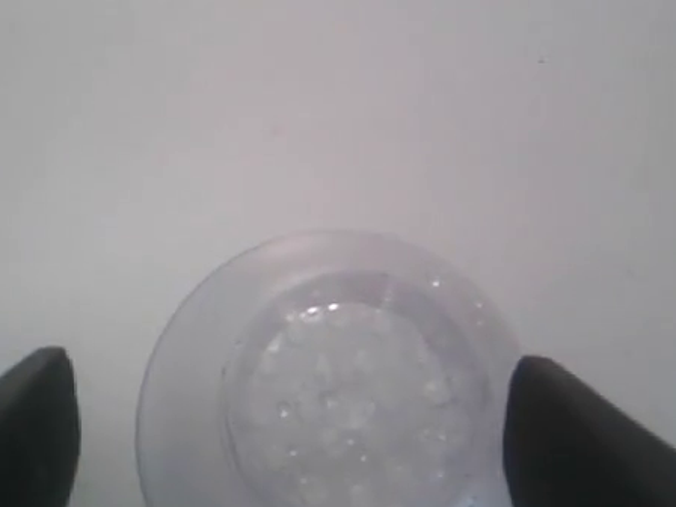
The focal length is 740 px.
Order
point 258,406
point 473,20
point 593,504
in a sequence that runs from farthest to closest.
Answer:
point 473,20, point 258,406, point 593,504

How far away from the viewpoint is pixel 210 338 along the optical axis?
0.18 m

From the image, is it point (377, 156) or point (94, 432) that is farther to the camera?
point (377, 156)

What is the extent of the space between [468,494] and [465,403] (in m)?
0.02

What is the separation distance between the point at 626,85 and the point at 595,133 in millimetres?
18

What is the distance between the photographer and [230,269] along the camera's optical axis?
18.7 centimetres

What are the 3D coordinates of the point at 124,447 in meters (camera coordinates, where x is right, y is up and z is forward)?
(-0.050, -0.046, 0.175)

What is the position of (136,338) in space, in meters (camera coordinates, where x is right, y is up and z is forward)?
(-0.050, -0.021, 0.183)

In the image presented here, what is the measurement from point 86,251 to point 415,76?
4.04 inches

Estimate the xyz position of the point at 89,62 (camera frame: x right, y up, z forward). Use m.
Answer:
(-0.071, 0.055, 0.208)

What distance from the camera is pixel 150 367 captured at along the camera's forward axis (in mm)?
181

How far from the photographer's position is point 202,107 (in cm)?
20.5

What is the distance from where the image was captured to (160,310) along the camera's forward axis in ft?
0.61

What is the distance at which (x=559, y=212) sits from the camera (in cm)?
20.0

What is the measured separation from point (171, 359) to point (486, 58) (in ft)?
0.40

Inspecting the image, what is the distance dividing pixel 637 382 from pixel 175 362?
0.365 ft

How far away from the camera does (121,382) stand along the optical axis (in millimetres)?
179

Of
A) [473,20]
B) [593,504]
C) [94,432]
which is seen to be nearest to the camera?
[593,504]

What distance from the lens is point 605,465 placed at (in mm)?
90

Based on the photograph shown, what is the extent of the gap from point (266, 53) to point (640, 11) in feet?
0.36

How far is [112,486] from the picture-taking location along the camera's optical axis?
0.562 ft

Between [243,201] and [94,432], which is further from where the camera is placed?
[243,201]
